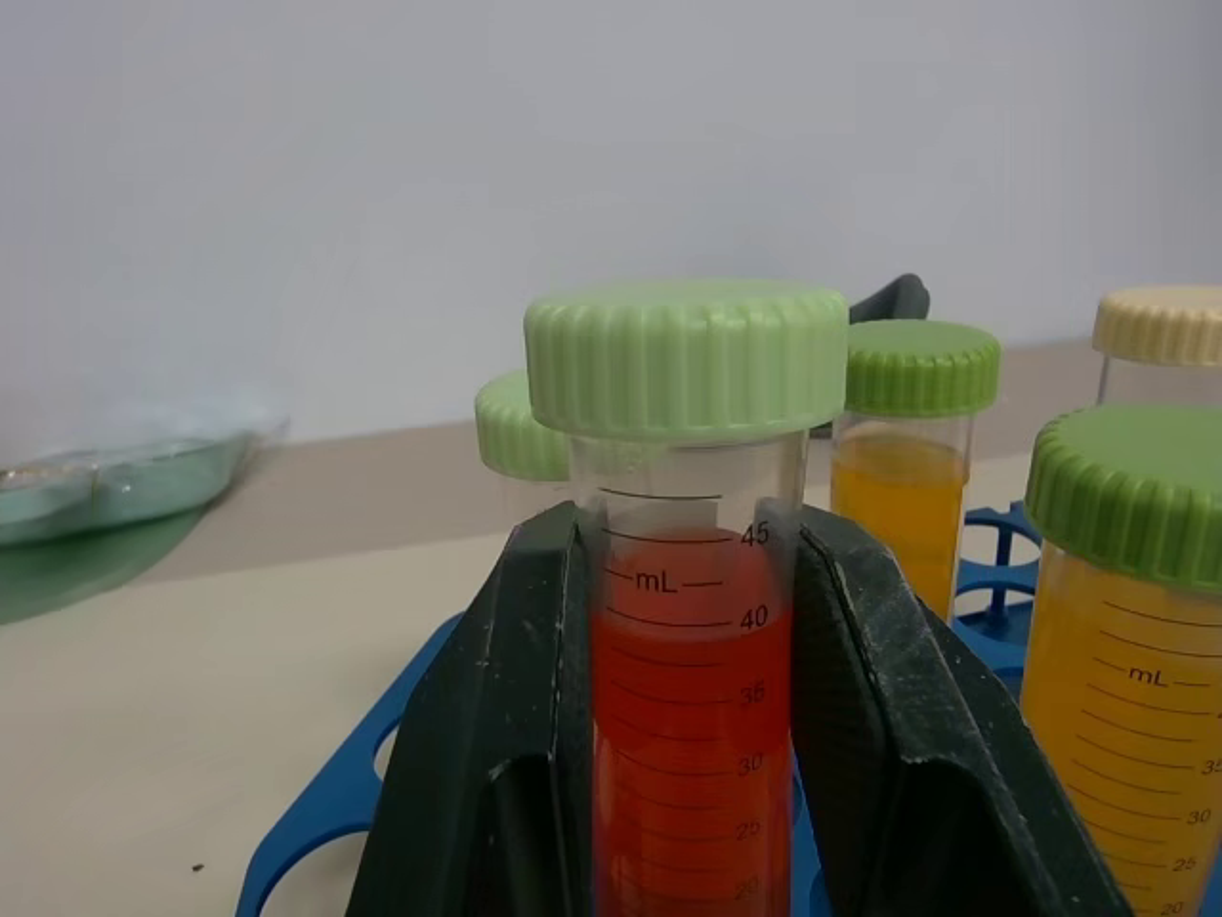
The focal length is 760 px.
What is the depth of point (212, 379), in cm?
50.3
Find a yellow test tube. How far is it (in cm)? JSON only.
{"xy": [923, 377], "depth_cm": 14.3}
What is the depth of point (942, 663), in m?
0.064
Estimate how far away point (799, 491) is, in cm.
8.3
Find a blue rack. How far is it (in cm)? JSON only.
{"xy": [337, 803], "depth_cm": 14.8}
